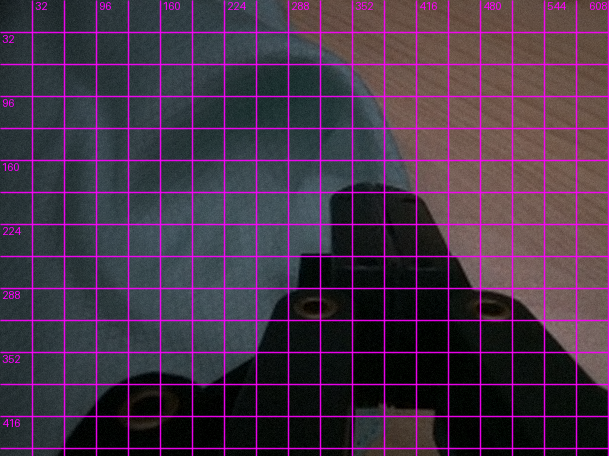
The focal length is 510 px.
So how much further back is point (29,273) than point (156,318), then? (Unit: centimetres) 2.2 cm
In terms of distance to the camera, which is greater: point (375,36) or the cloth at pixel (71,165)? Point (375,36)
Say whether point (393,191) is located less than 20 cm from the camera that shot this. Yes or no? Yes
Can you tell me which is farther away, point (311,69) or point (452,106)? Point (452,106)
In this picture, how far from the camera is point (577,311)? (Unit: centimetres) 12.8 cm
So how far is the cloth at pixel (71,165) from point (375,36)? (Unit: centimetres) 10.2 cm
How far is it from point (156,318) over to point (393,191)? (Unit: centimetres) 5.8 cm
